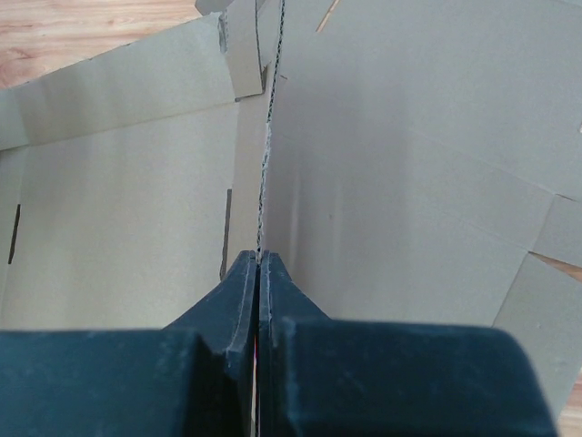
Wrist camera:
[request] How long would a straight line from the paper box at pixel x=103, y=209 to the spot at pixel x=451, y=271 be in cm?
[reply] 28.8 centimetres
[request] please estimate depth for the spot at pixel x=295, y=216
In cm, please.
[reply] 35.3 centimetres
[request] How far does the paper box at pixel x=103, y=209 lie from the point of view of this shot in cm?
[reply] 29.9 centimetres
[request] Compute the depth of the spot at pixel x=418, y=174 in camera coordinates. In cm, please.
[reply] 35.6 centimetres
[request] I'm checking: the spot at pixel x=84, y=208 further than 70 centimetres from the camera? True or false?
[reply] False
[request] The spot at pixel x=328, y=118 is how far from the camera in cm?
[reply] 37.6 centimetres
